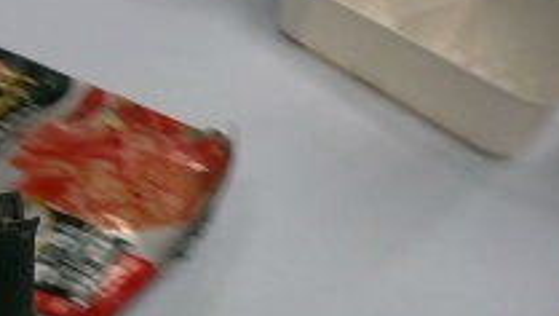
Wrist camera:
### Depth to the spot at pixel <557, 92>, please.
Its depth is about 46.9 centimeters.

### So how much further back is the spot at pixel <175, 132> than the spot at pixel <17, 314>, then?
Estimated 20.7 centimeters.

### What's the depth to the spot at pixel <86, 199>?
Looks like 22.6 centimeters.

